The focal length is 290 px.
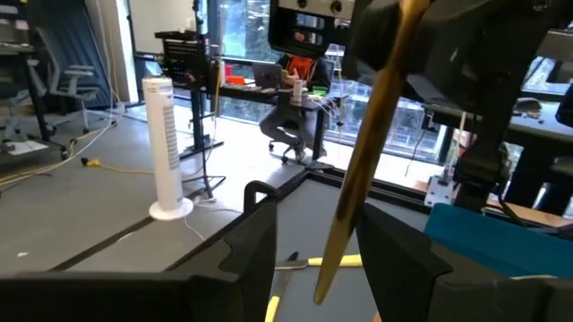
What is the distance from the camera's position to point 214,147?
3.32 m

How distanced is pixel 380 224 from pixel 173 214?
211.6cm

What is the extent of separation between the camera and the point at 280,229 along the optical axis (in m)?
0.54

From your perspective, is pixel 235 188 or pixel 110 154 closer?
pixel 235 188

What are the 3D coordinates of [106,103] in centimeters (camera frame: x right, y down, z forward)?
(-258.2, -85.7, 404.9)

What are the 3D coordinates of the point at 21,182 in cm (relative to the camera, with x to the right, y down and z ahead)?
(-216.8, 15.3, 232.5)

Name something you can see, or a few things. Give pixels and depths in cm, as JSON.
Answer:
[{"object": "slim gold utensil", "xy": [358, 180], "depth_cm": 9.4}]

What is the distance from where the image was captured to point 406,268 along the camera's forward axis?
7.0 cm

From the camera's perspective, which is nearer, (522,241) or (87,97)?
(522,241)

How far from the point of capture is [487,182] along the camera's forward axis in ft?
1.77

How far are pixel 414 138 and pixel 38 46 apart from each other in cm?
403.5

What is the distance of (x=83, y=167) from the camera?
2646mm

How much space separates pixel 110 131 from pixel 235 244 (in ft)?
13.86

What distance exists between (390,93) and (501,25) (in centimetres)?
7.1

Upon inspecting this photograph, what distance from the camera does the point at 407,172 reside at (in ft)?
9.66

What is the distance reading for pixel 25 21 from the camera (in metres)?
2.52

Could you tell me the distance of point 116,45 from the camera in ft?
13.72

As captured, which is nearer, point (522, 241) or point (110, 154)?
point (522, 241)
